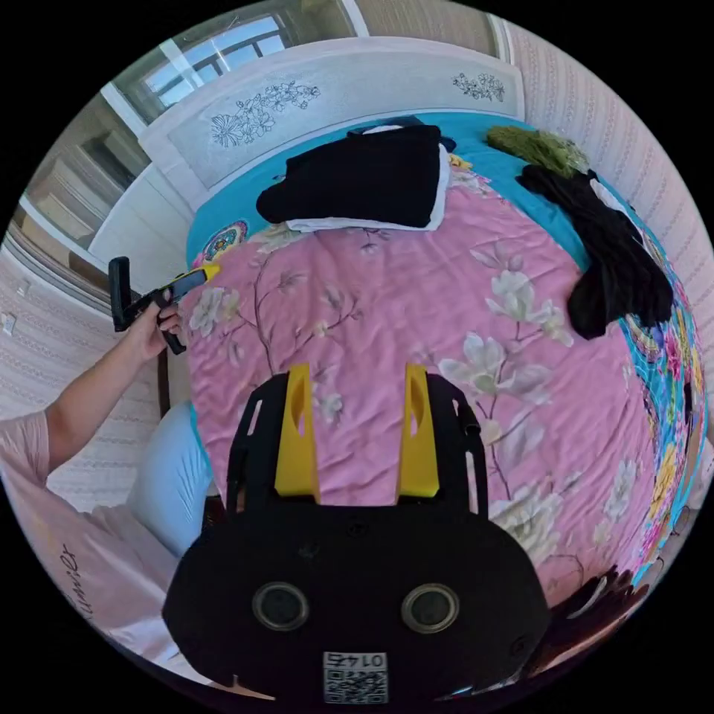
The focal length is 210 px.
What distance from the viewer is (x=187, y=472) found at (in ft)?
1.069

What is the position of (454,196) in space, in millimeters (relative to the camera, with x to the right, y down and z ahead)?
(194, -347, 319)

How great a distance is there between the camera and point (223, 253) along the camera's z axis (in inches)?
16.43

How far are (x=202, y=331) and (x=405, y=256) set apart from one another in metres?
0.416

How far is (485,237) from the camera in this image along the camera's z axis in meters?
0.282

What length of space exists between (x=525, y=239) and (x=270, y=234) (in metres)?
0.520

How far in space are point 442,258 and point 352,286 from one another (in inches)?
5.87

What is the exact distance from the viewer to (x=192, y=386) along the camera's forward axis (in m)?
0.347

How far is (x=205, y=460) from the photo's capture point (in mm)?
361

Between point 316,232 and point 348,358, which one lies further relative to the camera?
point 316,232

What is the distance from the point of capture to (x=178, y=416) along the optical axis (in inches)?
14.17

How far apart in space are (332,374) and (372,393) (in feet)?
0.195

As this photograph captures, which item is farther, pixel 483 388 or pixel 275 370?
pixel 275 370

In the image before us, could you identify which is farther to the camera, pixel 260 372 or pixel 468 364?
pixel 260 372

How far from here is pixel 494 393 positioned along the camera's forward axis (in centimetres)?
23.8

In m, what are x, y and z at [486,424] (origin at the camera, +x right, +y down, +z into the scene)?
(0.162, 0.074, 0.232)

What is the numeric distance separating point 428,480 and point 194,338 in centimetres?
49.5

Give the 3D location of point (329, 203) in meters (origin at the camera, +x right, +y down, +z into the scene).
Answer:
(-0.051, -0.271, 0.286)

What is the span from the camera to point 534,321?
0.240 m

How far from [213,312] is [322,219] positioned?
0.282m

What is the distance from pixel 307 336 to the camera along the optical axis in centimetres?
29.8
